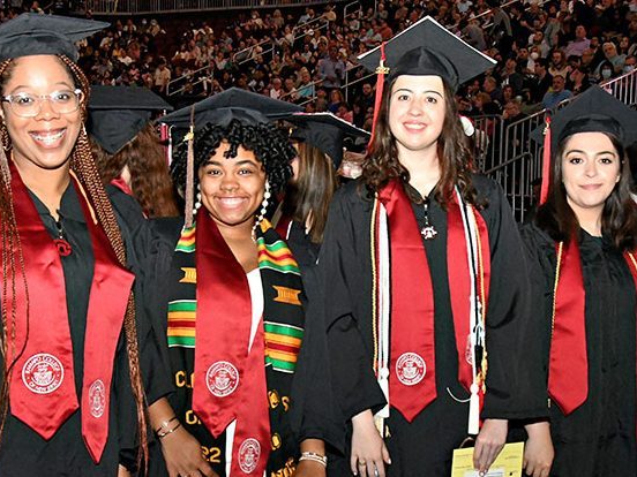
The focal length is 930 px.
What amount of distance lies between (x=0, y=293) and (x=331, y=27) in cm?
2070

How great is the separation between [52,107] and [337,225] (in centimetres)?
112

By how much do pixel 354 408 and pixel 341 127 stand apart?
224 centimetres

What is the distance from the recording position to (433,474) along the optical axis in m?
3.39

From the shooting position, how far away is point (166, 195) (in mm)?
5278

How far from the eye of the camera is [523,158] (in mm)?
12766

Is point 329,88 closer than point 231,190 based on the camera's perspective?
No

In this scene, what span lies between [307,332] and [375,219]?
488 mm

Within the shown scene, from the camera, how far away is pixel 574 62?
1391 cm

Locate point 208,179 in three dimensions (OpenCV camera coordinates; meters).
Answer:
(-0.41, -0.22, 3.46)

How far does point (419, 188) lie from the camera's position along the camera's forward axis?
3548 millimetres

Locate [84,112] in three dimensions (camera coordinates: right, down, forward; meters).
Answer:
(-0.75, -0.40, 2.99)

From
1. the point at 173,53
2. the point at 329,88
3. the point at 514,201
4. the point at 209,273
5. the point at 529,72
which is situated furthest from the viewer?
the point at 173,53

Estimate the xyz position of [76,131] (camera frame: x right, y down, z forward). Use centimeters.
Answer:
(-76, -33, 293)

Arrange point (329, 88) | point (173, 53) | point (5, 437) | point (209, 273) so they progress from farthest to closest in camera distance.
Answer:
point (173, 53)
point (329, 88)
point (209, 273)
point (5, 437)

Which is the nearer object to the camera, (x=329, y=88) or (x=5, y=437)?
(x=5, y=437)

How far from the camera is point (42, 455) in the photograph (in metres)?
2.74

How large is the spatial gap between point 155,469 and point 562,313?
1.72m

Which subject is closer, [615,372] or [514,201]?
[615,372]

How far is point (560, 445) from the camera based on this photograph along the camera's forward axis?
146 inches

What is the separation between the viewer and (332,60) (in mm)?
19967

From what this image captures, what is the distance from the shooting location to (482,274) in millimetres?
3411

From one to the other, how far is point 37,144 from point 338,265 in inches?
45.2
